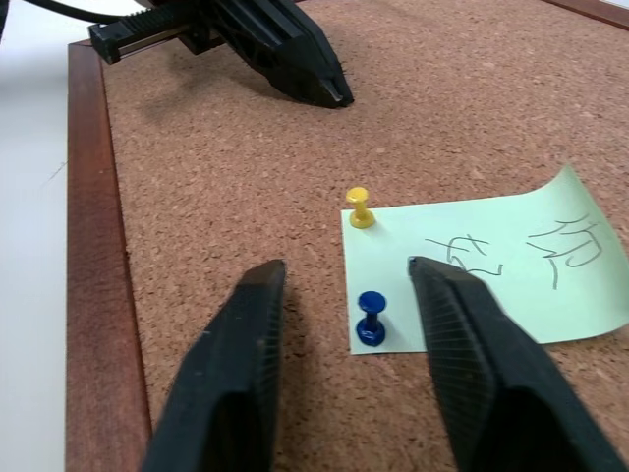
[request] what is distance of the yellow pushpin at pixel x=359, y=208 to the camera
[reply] Somewhere near 11.7 cm.
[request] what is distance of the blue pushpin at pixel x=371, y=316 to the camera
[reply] Somewhere near 9.3 cm.
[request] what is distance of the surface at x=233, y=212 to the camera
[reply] Somewhere near 13.1 cm.
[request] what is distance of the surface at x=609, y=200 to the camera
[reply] Somewhere near 12.1 cm.
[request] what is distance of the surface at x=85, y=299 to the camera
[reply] Somewhere near 11.1 cm.
